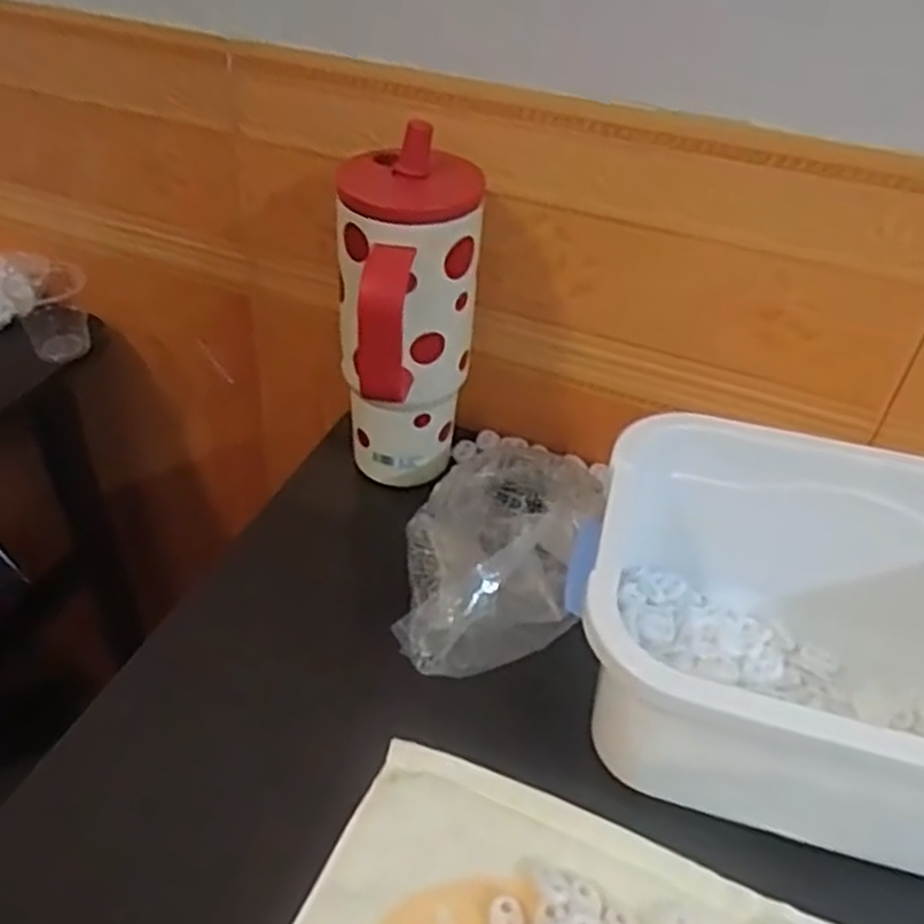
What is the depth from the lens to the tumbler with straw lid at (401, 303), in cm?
52.4
